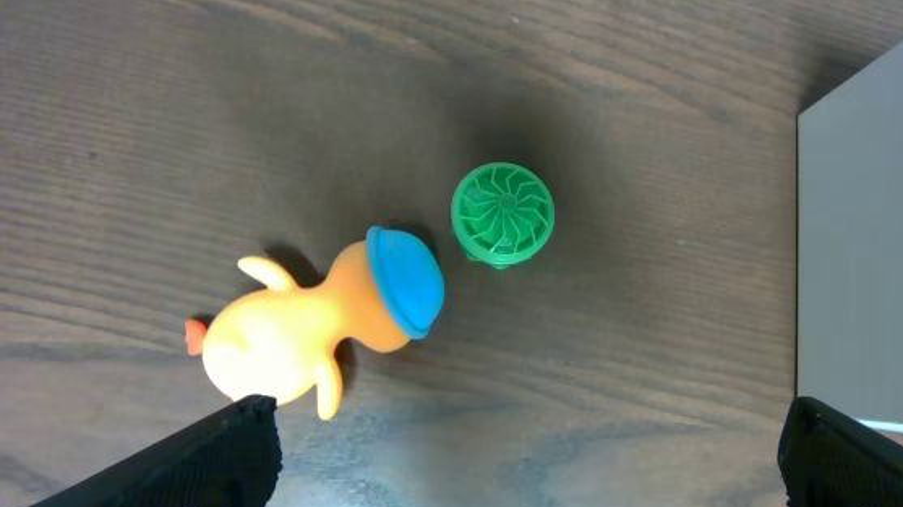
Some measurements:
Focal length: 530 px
<question>Suppose the yellow-orange duck toy at pixel (268, 342) and the blue cap at pixel (409, 277) swapped spots. In the image, which side of the blue cap at pixel (409, 277) would the yellow-orange duck toy at pixel (268, 342) then be on: left or right?</question>
<answer>Right.</answer>
<question>Which way should a virtual pan shift the view, left or right, so that the yellow-orange duck toy at pixel (268, 342) drifts toward the edge?</question>
<answer>Right.</answer>
